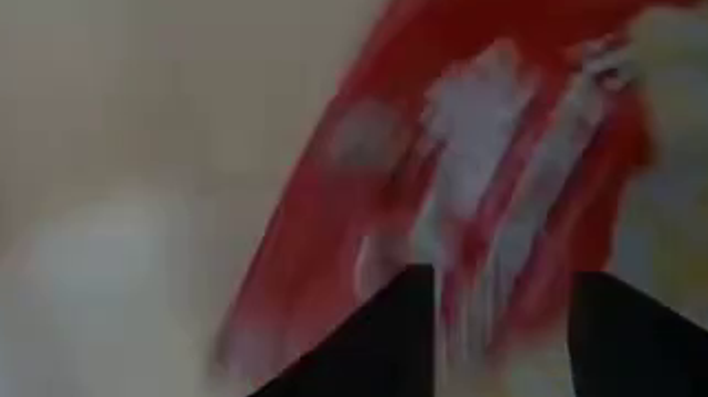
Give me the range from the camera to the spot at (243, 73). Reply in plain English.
From where the picture was taken, the spot at (243, 73) is about 5.4 inches away.
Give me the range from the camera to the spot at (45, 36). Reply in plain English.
From where the picture was taken, the spot at (45, 36) is about 6.2 inches away.
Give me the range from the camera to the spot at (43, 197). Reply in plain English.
From where the picture was taken, the spot at (43, 197) is about 7.2 inches away.
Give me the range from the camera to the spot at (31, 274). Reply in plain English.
From where the picture was taken, the spot at (31, 274) is about 7.9 inches away.
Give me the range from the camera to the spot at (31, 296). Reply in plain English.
From where the picture was taken, the spot at (31, 296) is about 8.1 inches away.
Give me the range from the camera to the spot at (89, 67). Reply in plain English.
From where the picture was taken, the spot at (89, 67) is about 6.2 inches away.
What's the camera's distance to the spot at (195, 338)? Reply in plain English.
The spot at (195, 338) sits 7.2 inches from the camera.
